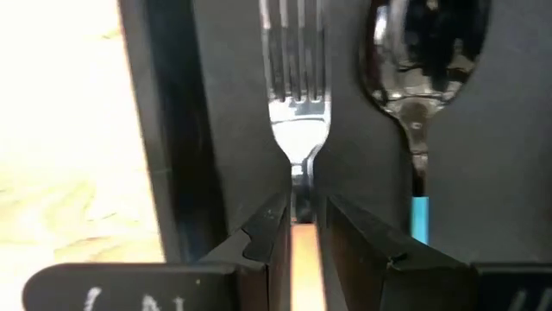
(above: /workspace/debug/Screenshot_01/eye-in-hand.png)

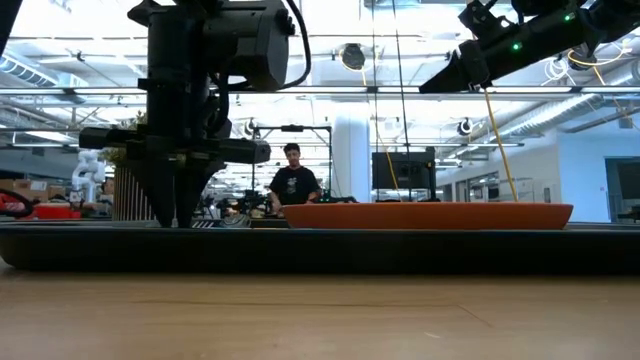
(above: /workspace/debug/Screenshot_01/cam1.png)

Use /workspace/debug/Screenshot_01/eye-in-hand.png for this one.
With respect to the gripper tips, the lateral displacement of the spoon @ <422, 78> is 43 millimeters right.
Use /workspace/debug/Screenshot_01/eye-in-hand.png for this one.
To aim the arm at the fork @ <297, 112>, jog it 3 millimeters left and 34 millimeters up.
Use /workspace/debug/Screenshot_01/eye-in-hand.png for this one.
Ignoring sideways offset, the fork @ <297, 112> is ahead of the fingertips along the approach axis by 16 millimeters.
